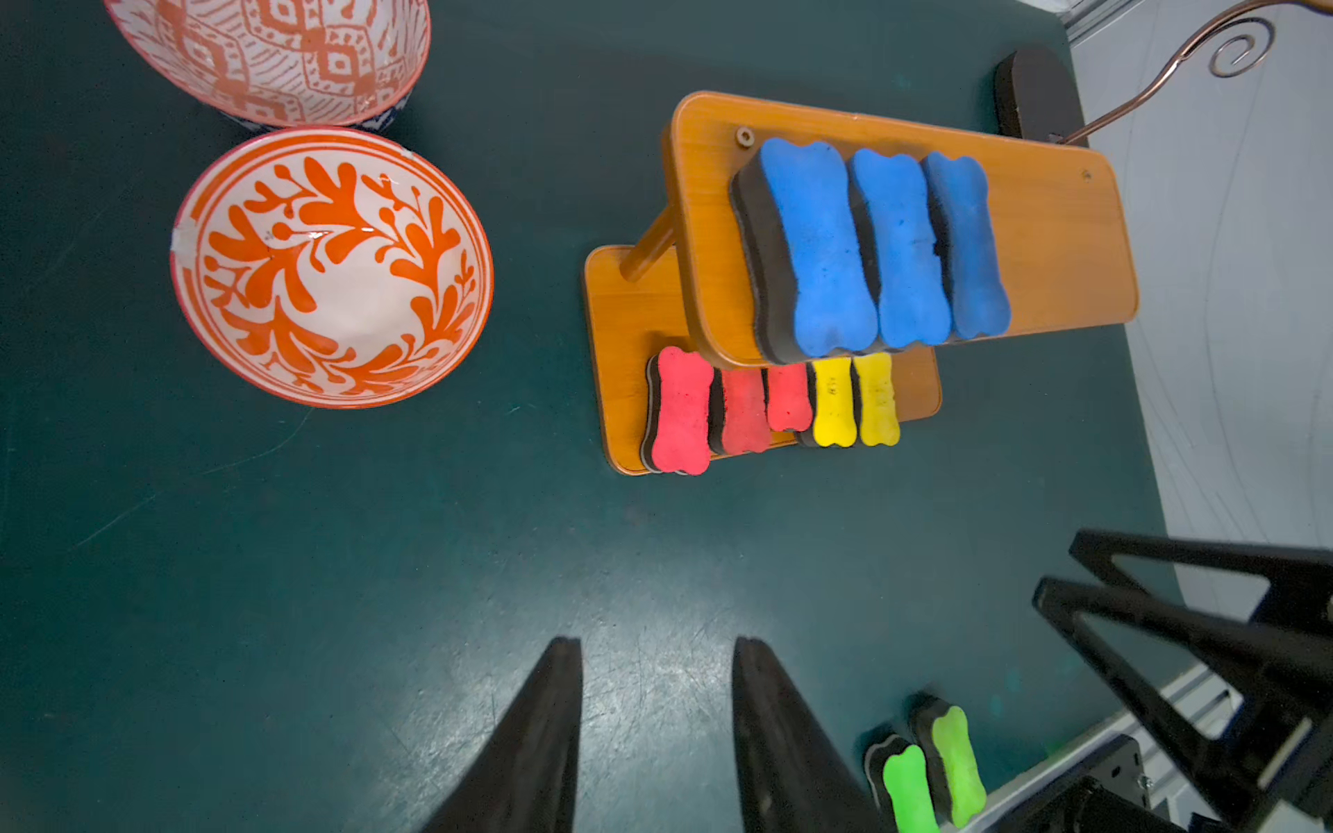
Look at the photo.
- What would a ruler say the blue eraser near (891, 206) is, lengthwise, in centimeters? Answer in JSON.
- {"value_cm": 6.6}
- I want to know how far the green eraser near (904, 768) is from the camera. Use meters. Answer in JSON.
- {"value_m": 0.322}
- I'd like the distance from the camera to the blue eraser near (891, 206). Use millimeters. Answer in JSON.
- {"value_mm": 172}
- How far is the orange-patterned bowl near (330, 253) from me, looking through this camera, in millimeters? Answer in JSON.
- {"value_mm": 229}
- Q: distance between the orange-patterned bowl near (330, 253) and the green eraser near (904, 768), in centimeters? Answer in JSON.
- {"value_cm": 46.0}
